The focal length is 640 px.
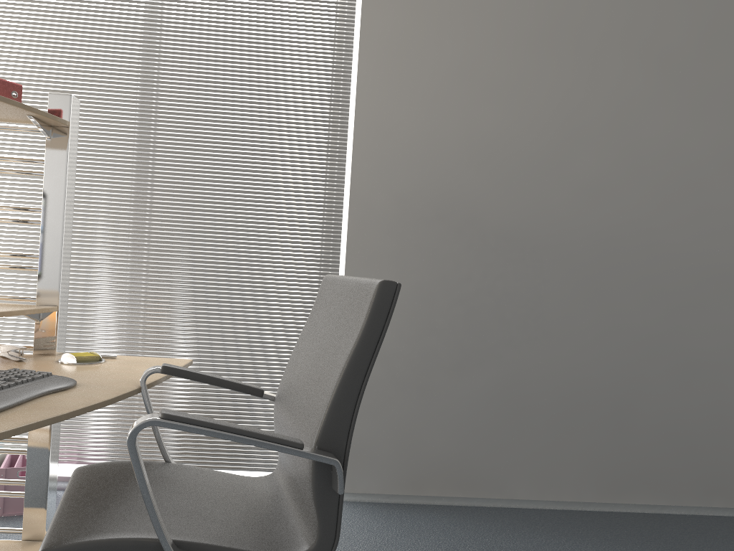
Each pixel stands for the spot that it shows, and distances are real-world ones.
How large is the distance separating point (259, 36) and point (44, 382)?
80.2 inches

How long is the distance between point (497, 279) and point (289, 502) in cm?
177

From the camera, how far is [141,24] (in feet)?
9.64

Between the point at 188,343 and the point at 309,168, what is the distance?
3.26 ft

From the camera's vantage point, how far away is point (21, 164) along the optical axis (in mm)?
2909

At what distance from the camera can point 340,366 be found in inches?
51.0

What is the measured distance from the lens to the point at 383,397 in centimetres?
296

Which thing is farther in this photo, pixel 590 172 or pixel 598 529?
pixel 590 172

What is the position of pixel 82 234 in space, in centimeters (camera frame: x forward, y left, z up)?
(294, 131, 19)

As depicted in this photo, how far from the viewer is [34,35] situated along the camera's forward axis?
291cm

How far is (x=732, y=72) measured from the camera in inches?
121

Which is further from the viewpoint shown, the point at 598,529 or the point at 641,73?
the point at 641,73

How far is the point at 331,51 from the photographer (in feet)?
9.86

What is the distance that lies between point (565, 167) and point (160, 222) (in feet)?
6.31

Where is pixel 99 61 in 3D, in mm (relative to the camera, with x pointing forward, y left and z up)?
(2927, 1229, 985)

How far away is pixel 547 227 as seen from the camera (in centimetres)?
301

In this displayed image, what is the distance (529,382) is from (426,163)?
1139 millimetres

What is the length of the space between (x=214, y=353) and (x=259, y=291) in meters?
0.36

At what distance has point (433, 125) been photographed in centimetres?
297

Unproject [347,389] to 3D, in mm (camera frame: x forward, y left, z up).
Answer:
(1274, 40, -228)
